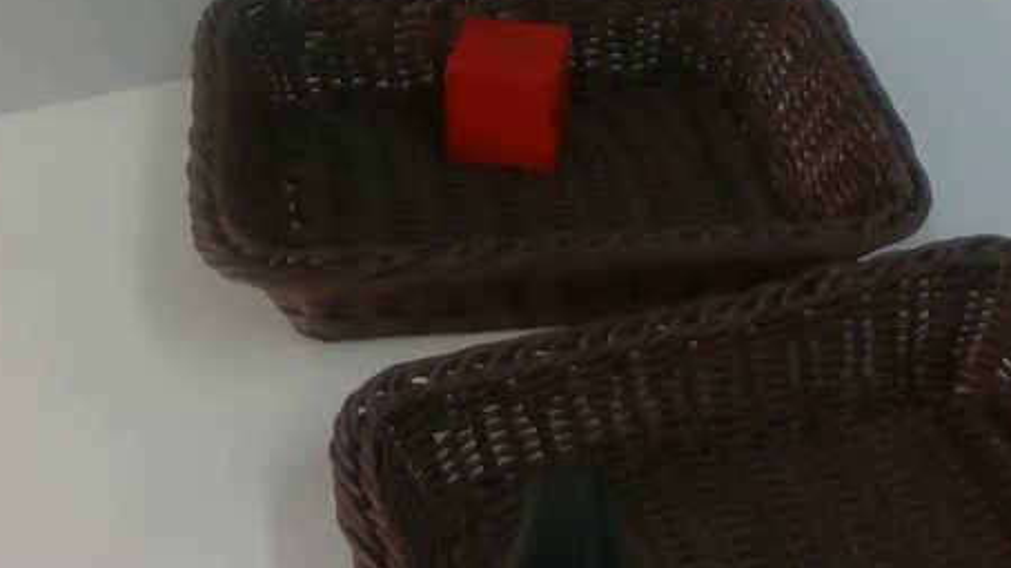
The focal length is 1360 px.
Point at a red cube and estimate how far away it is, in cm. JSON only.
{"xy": [506, 90], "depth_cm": 59.1}
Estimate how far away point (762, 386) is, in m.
0.517
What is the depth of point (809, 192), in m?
0.604
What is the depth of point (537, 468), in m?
0.505
